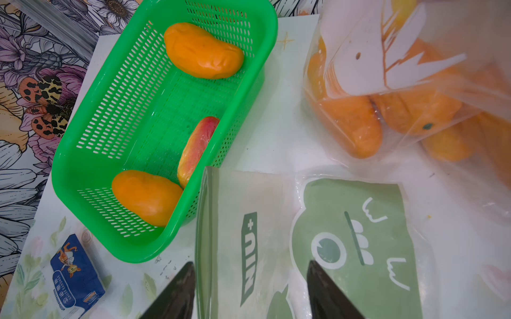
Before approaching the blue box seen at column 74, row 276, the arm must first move 12.1 inches left and 8.2 inches down.
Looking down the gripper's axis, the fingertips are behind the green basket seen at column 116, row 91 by 10.6 inches.
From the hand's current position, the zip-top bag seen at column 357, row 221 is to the right.
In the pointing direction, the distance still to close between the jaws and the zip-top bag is 4.6 inches.
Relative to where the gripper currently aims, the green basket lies 9.3 inches left and 2.3 inches up.
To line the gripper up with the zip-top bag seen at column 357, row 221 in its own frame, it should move 5.4 inches right and 2.9 inches down.
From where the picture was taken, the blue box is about 12.2 inches away.
